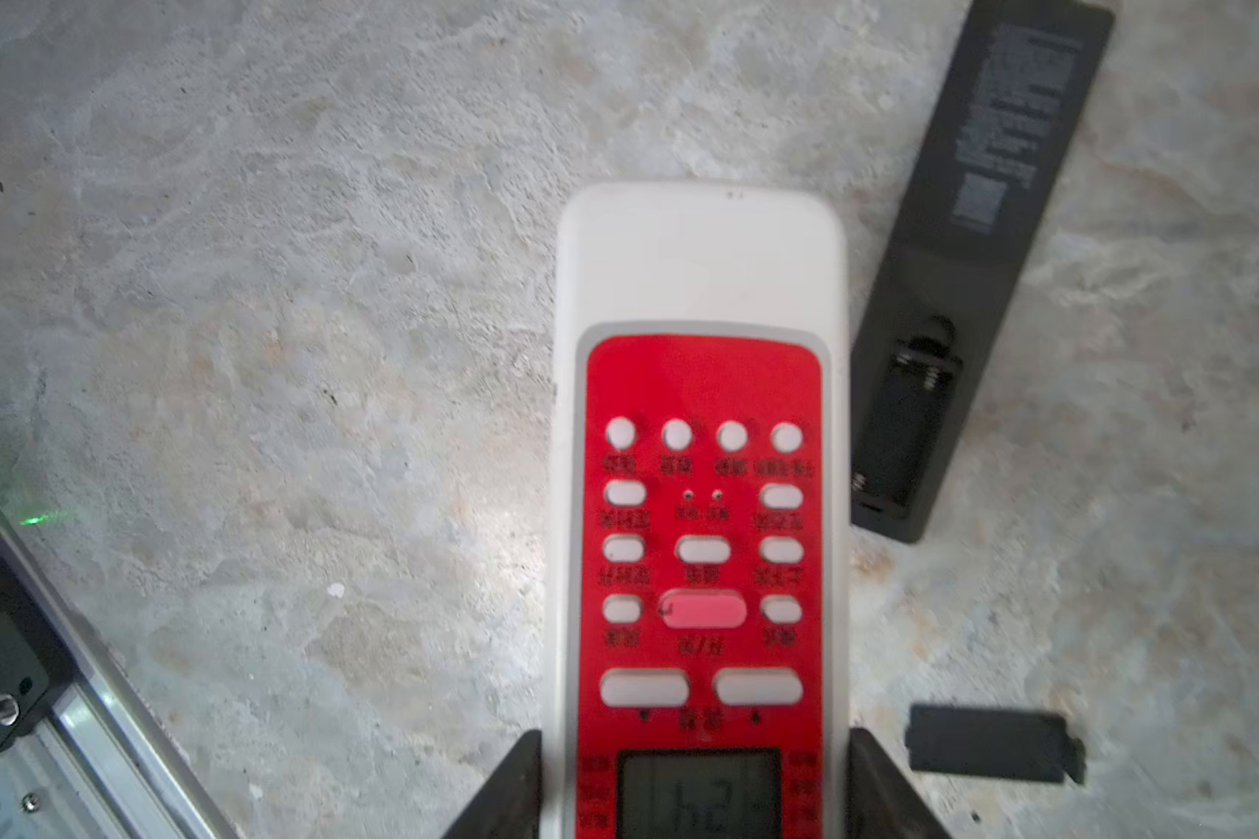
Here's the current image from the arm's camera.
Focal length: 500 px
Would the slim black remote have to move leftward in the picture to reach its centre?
Yes
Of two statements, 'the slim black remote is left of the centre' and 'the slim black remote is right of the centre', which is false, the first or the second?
The first
